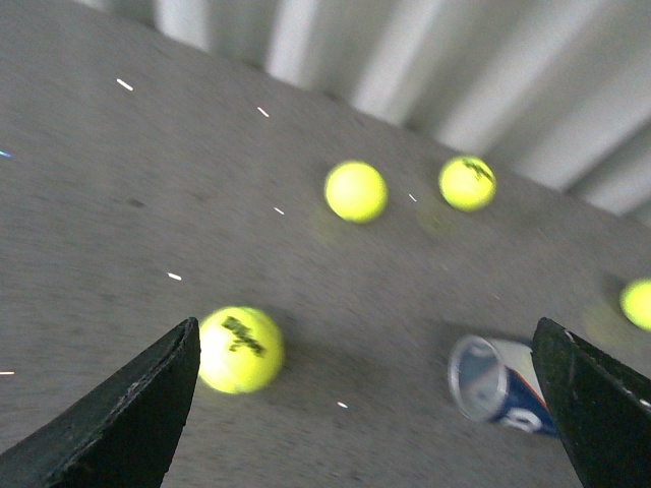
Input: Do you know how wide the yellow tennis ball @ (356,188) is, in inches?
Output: About 3.0 in
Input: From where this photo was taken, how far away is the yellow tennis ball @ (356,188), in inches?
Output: About 18.0 in
